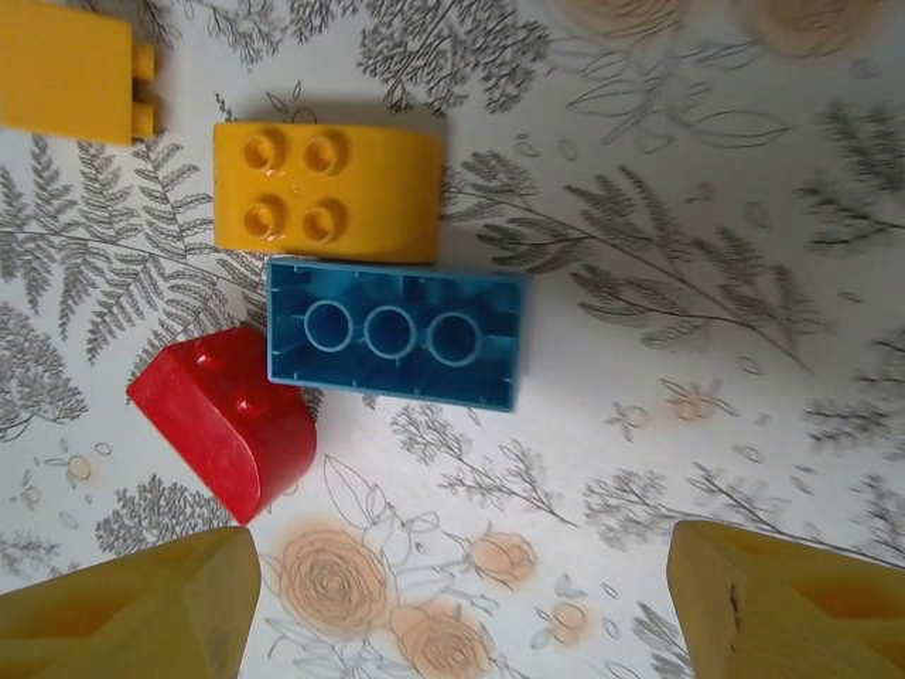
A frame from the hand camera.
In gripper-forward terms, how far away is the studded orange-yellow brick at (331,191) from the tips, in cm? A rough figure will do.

roughly 7 cm

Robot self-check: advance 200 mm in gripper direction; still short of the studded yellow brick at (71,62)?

no

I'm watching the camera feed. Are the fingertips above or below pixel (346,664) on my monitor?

above

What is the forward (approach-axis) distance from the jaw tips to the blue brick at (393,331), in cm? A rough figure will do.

roughly 6 cm

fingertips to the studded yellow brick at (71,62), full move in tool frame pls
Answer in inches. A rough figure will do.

4 in left, then 3 in up, then 3 in forward

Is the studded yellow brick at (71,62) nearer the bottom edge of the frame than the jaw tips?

no

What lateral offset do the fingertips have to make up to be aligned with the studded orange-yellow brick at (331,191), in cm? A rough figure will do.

3 cm left

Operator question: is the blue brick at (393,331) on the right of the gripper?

no

